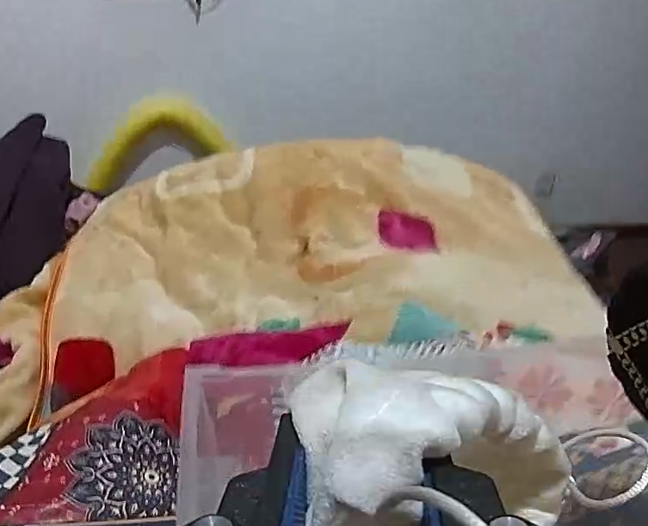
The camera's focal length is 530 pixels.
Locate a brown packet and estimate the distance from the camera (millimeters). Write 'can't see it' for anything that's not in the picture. can't see it
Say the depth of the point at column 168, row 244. 679 millimetres
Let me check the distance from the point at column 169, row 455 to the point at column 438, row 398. 298 millimetres
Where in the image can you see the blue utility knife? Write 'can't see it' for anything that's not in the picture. can't see it
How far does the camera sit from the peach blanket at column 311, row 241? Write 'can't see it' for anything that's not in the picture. 686 millimetres
